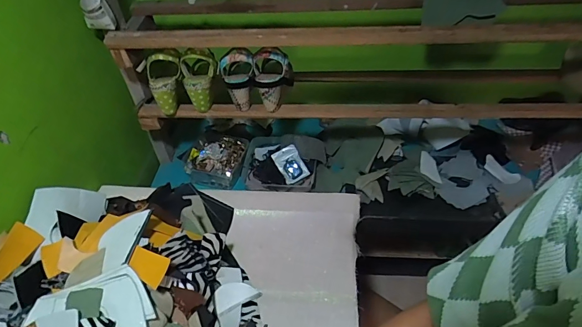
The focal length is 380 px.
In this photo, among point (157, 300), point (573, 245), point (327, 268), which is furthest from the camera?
point (327, 268)

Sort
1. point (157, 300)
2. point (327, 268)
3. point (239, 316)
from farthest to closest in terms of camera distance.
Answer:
point (327, 268) > point (239, 316) > point (157, 300)

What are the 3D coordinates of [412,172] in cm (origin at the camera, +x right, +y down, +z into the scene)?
(32.9, 2.5, 102.6)

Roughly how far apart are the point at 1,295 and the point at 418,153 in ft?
3.238

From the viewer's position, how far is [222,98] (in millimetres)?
937

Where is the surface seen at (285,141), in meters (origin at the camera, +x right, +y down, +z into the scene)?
(-0.017, -0.066, 1.112)

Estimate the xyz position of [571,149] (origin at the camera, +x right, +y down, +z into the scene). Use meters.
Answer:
(0.779, -0.039, 1.049)

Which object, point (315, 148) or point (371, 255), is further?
point (371, 255)

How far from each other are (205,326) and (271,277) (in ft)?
0.528

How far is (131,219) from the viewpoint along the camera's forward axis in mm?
655

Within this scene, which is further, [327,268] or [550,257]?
[327,268]

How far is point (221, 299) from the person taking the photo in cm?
70.3

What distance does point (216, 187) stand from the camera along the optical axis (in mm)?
1067

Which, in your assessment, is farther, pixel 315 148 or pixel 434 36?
pixel 315 148

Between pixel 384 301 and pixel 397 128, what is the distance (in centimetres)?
62.3

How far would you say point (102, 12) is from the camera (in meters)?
0.774

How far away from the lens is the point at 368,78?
1023mm

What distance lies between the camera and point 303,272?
2.470 ft

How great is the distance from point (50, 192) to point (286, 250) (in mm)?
463

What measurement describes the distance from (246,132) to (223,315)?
68.0 centimetres

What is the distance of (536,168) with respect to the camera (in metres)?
1.033

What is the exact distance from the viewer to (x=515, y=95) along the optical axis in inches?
43.44

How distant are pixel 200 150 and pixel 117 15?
0.398 metres
